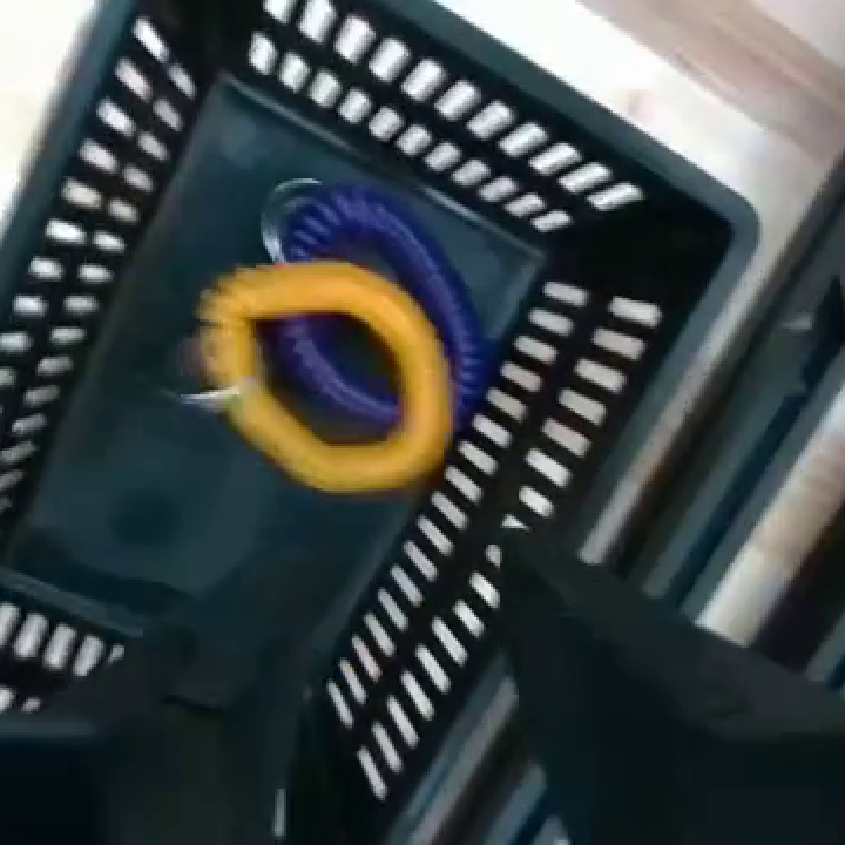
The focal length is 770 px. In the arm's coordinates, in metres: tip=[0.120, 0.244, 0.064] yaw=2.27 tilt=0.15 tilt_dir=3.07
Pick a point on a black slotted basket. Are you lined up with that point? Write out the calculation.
Black slotted basket: pixel (287, 400)
Spot straight below the gripper: (345, 433)
Offset right in the image ≈ -0.013 m
Offset up in the image ≈ 0.007 m
Image right, in the arm's axes = (cos(yaw), sin(yaw)) = (cos(2.27), sin(2.27)) = (-0.644, 0.765)
Image up, in the arm's axes = (-sin(yaw), cos(yaw)) = (-0.765, -0.644)
Move = offset right × image right + offset up × image up = -0.013 × (-0.644, 0.765) + 0.007 × (-0.765, -0.644) = (0.003, -0.014) m
Target = tip + move = (0.120, 0.244) + (0.003, -0.014) = (0.123, 0.230) m
Distance to move = √(0.003² + (-0.014)²) = 0.014 m
Lined up (within 0.02 m)? 0.014 < 0.02, so yes
